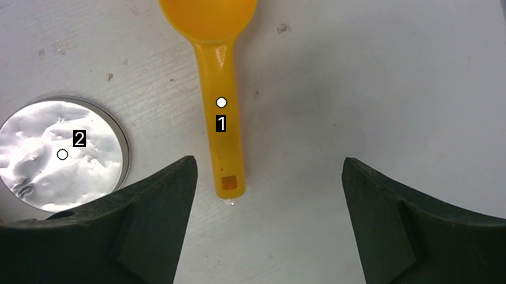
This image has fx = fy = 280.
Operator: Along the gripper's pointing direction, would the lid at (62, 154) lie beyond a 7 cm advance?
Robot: No
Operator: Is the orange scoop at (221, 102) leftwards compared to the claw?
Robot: Yes
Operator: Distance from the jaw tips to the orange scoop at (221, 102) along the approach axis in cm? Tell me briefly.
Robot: Approx. 4.7 cm.
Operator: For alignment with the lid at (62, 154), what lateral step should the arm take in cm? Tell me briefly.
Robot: 14.5 cm left to line up with the lid at (62, 154).
